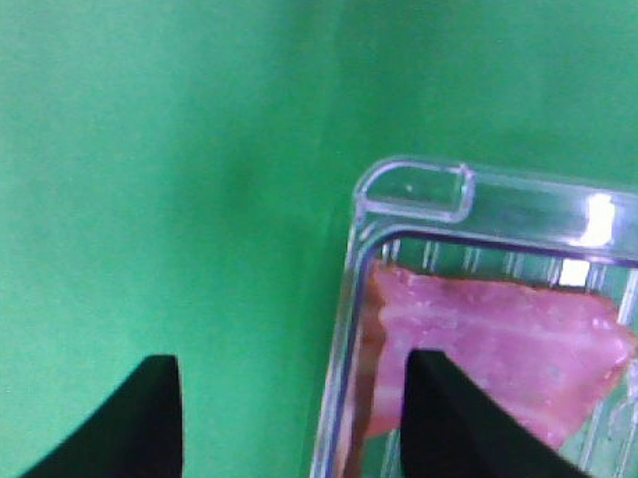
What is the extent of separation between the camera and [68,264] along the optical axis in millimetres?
178

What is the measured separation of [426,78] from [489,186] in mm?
50

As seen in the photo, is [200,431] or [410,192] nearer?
[410,192]

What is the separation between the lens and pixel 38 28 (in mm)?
162

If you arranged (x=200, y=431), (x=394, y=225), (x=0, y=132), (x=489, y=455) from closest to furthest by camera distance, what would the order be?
(x=489, y=455)
(x=394, y=225)
(x=0, y=132)
(x=200, y=431)

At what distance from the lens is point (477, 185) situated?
0.442 feet

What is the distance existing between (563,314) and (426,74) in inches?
2.89

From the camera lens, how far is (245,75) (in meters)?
0.170

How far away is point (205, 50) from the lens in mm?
167

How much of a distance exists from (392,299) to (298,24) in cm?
7.4

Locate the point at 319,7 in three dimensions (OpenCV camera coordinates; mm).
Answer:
(0, -57, 167)

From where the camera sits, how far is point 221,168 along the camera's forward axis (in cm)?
17.5

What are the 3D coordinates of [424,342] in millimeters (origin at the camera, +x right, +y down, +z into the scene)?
(28, 27, 185)

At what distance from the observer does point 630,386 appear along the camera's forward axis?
19.8 centimetres

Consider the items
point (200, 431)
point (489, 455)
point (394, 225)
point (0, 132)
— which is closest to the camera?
point (489, 455)

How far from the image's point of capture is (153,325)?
18.5cm

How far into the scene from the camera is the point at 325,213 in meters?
0.181

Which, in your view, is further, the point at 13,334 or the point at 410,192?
the point at 13,334

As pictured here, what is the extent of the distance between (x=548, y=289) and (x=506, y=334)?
1.6cm

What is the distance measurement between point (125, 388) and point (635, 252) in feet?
0.328

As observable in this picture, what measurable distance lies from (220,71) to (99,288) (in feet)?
0.215

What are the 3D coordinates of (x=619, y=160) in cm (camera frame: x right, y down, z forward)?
(7.8, -2.1, 18.3)
